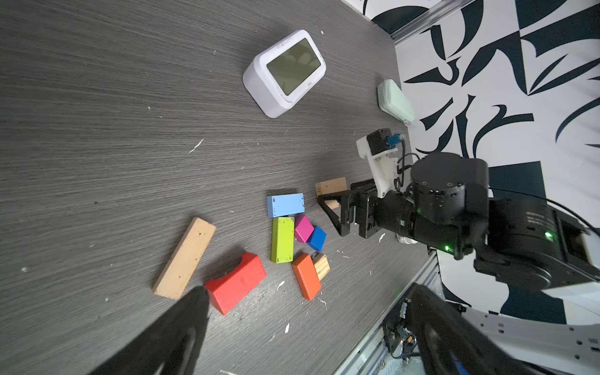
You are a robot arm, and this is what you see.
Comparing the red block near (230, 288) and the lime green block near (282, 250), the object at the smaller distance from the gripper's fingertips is the red block.
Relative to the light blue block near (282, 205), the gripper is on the right.
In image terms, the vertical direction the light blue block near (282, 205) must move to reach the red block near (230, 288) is down.
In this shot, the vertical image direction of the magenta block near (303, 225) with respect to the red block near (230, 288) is up.
